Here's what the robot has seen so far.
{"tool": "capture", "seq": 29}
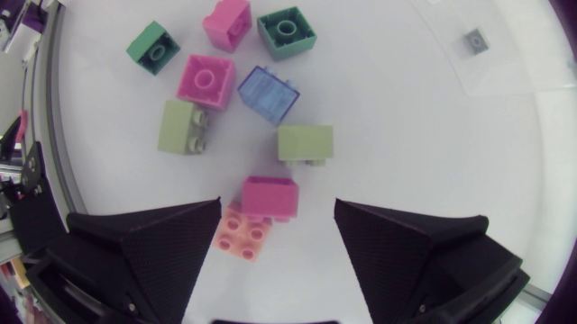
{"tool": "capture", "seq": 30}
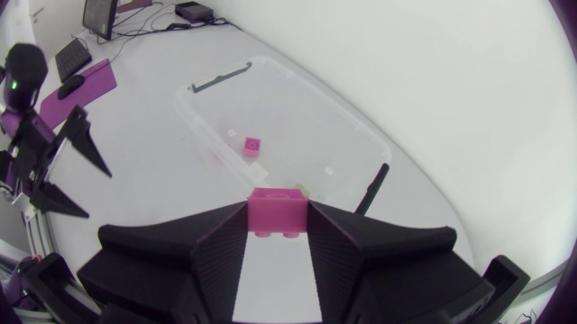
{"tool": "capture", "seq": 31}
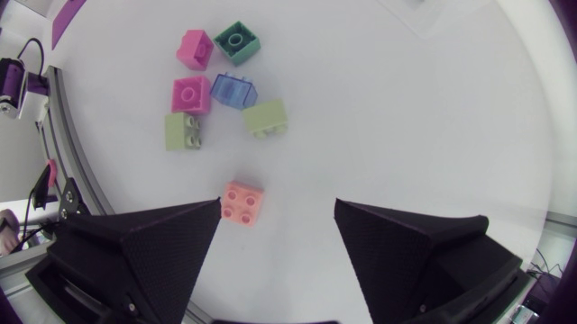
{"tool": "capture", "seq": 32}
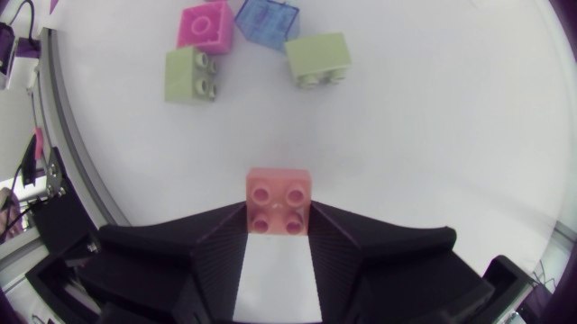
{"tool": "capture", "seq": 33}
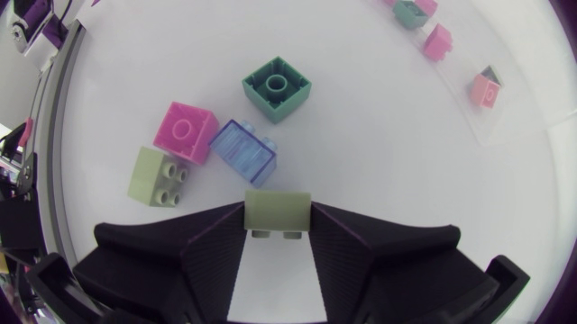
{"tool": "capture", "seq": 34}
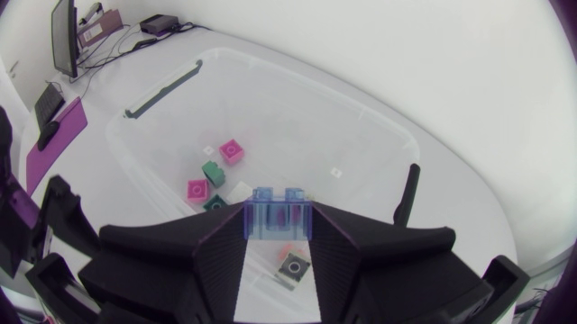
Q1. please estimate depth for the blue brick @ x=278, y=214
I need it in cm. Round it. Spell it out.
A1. nine centimetres

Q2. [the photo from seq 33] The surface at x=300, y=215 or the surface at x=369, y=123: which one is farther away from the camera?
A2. the surface at x=369, y=123

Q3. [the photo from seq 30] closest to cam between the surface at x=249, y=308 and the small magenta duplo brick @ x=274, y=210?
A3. the small magenta duplo brick @ x=274, y=210

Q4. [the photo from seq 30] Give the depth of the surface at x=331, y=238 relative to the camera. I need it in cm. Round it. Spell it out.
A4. six centimetres

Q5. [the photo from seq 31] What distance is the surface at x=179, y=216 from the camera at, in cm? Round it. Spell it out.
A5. six centimetres

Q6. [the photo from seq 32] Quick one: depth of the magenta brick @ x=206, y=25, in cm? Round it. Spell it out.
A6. eleven centimetres

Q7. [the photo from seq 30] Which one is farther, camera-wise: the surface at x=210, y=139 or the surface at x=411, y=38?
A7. the surface at x=411, y=38

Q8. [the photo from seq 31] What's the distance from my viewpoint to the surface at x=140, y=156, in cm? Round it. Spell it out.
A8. nineteen centimetres

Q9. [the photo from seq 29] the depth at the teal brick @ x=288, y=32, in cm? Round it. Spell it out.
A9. thirteen centimetres

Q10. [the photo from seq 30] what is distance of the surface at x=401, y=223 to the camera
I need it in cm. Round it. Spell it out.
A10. forty-one centimetres

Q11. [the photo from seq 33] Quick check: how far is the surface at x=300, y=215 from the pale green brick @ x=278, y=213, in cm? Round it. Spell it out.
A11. one centimetre

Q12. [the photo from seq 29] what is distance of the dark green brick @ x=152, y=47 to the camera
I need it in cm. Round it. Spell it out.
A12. eleven centimetres

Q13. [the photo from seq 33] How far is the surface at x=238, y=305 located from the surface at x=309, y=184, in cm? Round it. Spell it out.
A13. ten centimetres

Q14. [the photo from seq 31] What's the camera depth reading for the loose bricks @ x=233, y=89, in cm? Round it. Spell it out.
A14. fifteen centimetres

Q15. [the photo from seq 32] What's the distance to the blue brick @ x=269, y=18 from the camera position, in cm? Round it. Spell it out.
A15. nine centimetres

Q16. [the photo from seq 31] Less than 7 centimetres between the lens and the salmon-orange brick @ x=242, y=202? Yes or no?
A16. no

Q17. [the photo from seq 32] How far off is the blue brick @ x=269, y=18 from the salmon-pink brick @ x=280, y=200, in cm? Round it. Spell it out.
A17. nine centimetres

